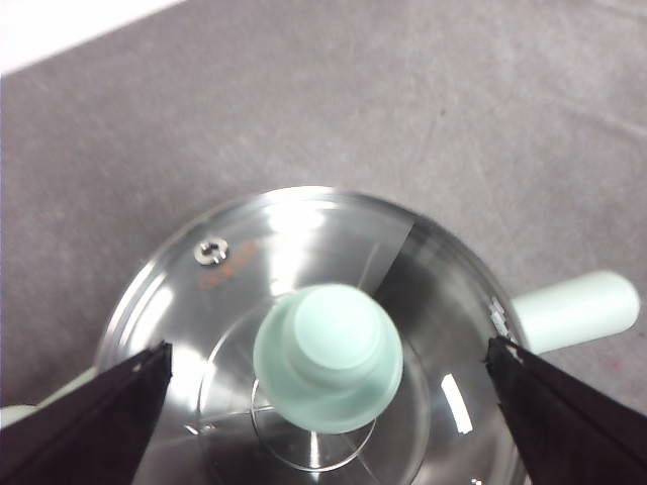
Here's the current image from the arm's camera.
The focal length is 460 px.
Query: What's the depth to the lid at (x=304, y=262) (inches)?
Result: 8.0 in
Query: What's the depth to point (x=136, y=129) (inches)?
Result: 15.5 in
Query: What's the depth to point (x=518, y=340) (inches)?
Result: 7.3 in
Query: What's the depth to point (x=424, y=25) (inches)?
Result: 19.7 in
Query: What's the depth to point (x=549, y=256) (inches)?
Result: 14.6 in
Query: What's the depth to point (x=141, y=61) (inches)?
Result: 17.1 in
